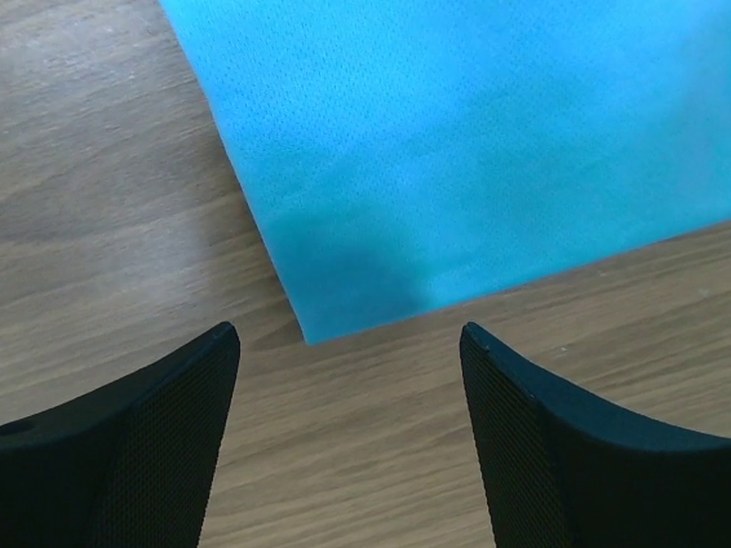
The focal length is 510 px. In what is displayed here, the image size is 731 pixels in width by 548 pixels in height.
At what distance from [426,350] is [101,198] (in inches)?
4.77

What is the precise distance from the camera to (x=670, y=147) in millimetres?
152

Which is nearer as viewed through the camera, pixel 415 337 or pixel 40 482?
pixel 40 482

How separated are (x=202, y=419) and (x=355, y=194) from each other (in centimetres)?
7.3

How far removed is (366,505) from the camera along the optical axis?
22.4 cm

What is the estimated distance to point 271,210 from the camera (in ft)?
0.478

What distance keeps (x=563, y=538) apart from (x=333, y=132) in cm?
10.7

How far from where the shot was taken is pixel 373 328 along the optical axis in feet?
0.601

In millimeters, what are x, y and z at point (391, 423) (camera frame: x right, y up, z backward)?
(11, -60, -204)

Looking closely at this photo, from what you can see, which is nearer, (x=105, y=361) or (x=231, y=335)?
(x=231, y=335)

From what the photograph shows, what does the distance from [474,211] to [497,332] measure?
57mm

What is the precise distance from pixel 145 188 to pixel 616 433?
139mm

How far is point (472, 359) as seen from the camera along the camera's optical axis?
13.5cm

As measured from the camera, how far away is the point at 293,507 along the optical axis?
219mm

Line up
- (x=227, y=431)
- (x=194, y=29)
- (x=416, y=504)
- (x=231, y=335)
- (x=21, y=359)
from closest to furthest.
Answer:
(x=194, y=29) < (x=231, y=335) < (x=21, y=359) < (x=227, y=431) < (x=416, y=504)

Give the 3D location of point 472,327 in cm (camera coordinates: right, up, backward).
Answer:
(3.0, -1.5, -14.1)

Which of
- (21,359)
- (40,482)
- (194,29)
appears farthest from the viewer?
(21,359)

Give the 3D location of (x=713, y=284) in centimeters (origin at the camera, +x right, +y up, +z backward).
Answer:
(13.4, -0.4, -19.3)

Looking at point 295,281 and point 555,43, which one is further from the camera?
point 295,281

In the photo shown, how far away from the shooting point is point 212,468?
0.412ft

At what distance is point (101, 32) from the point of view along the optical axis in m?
0.132

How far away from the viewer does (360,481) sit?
0.217 m

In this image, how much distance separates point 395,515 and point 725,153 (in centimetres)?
19.2
